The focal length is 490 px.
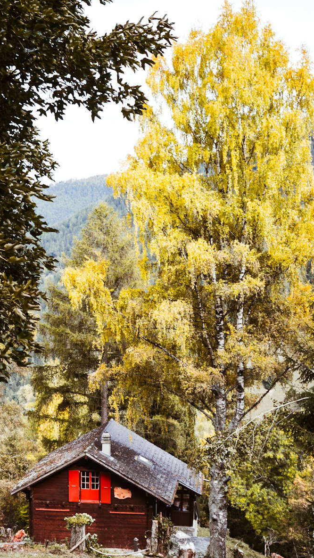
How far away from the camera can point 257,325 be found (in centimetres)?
1292

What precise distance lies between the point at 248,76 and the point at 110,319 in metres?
6.82

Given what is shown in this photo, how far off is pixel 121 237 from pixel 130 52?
22.5 metres

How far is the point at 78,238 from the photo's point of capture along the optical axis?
2934 cm

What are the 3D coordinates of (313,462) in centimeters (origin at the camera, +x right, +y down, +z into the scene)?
(738, 867, 2317)

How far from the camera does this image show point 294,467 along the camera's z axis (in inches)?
628

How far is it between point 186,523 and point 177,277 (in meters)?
23.8

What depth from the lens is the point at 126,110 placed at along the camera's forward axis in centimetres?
643

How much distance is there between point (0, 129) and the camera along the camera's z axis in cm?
626

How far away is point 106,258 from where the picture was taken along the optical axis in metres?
27.5

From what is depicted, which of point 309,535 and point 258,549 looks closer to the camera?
point 309,535

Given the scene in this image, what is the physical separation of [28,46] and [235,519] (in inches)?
1301

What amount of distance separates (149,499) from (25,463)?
945 cm

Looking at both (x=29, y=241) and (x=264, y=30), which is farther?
(x=264, y=30)

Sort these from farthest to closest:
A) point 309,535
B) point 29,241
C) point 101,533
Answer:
1. point 101,533
2. point 309,535
3. point 29,241

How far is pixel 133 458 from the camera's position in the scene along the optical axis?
23.1 metres

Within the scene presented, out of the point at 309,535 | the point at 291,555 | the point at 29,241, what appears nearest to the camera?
the point at 29,241

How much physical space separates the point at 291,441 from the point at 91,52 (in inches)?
396

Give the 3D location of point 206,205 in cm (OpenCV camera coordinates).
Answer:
(115, -170, 1202)

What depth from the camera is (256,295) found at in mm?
12611

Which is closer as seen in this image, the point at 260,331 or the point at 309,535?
the point at 260,331

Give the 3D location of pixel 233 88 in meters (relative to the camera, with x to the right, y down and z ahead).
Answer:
(1.81, -4.57, 12.59)

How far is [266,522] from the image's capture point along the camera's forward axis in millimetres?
19410
